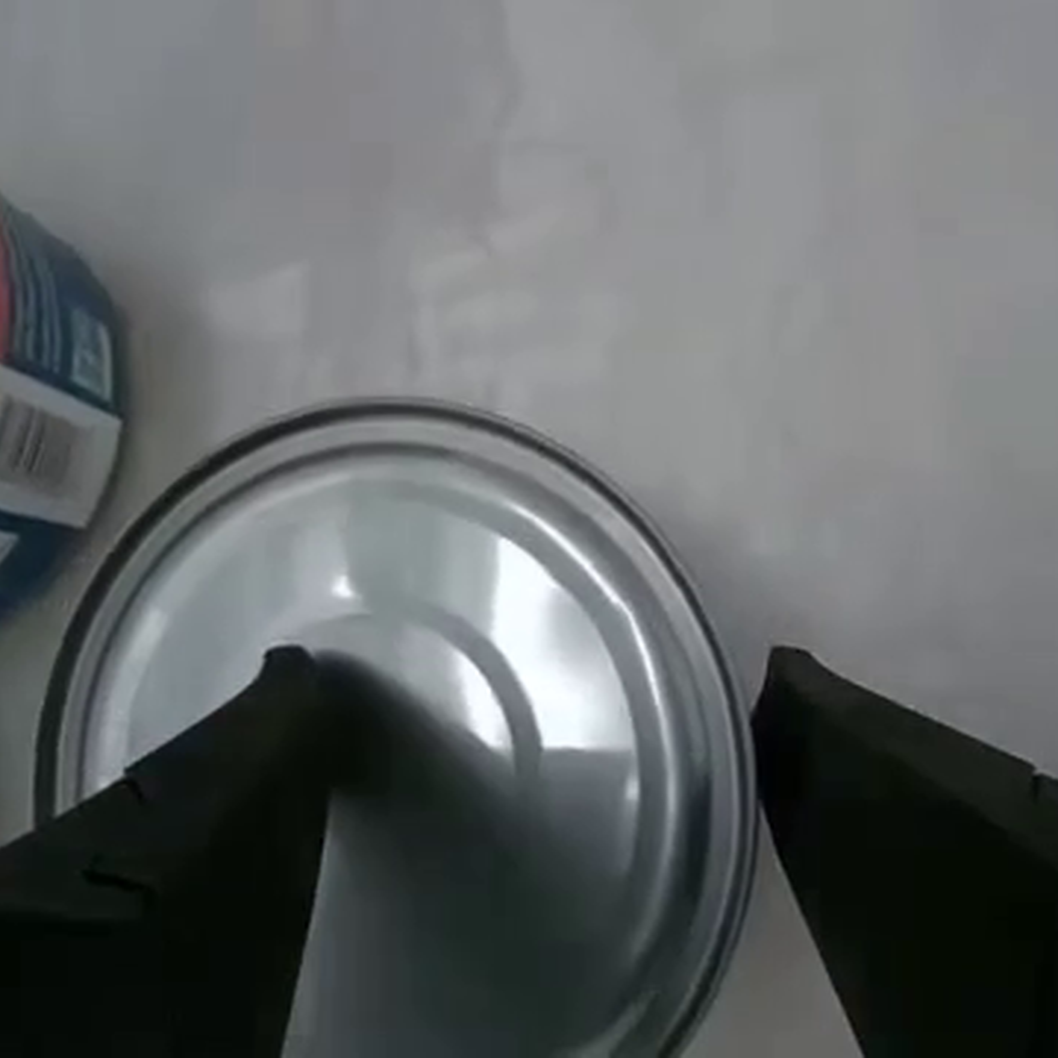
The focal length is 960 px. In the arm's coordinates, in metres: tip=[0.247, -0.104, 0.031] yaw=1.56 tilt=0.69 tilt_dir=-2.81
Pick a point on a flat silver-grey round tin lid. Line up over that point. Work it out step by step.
Flat silver-grey round tin lid: pixel (398, 692)
Spot straight below the gripper: (540, 703)
Error right in the image ≈ -0.016 m
Error up in the image ≈ 0.001 m
Image right, in the arm's axes = (cos(yaw), sin(yaw)) = (cos(1.56), sin(1.56)) = (0.011, 1.000)
Image up, in the arm's axes = (-sin(yaw), cos(yaw)) = (-1.000, 0.011)
Move = error right × image right + error up × image up = -0.016 × (0.011, 1.000) + 0.001 × (-1.000, 0.011) = (-0.001, -0.016) m
Target = tip + move = (0.247, -0.104) + (-0.001, -0.016) = (0.246, -0.120) m
Length of the move = √((-0.001)² + (-0.016)²) = 0.016 m
Lined up to begin with (within 0.02 m)? 0.016 < 0.02, so yes
